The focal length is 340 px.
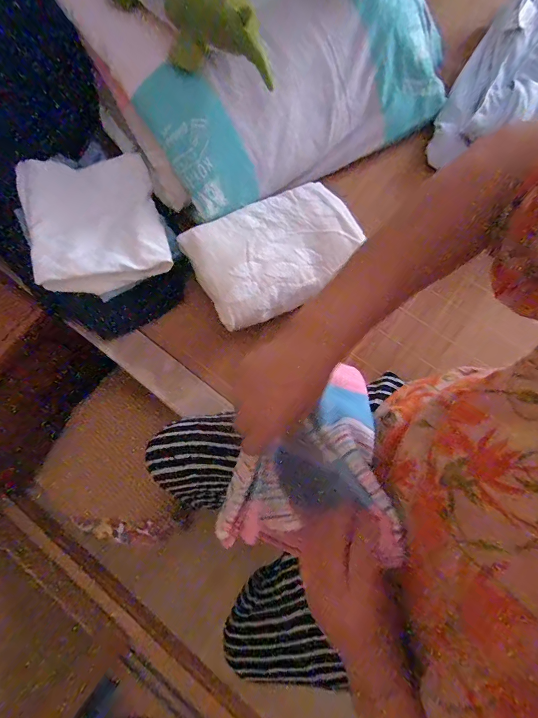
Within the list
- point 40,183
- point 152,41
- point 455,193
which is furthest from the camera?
point 455,193

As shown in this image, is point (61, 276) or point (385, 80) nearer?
point (61, 276)

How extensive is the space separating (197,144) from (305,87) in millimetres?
216

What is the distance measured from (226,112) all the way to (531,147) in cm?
51.9

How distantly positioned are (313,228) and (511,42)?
497 mm

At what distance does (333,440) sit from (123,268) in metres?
0.423

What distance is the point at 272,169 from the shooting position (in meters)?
0.594

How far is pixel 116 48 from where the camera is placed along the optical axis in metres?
0.512

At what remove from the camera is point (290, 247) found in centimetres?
54.1

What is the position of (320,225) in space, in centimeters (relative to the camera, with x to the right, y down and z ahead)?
(8.3, -21.6, 55.0)

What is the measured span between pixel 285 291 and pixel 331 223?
137 millimetres

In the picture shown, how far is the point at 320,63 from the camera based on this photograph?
0.570 metres

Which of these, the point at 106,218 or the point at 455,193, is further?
the point at 455,193

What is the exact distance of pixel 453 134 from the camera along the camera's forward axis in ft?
2.017

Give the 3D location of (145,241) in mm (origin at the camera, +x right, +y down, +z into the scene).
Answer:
(-206, -195, 563)

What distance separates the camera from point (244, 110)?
21.41 inches

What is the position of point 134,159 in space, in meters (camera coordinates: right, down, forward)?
(-0.246, -0.362, 0.619)

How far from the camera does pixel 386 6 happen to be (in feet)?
1.855

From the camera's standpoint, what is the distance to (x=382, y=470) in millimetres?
325

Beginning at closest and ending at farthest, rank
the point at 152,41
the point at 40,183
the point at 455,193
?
the point at 152,41, the point at 40,183, the point at 455,193

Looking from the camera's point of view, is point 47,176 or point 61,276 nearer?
point 61,276

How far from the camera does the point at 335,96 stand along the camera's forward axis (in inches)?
23.51

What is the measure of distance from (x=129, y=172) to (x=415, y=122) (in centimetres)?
54.1
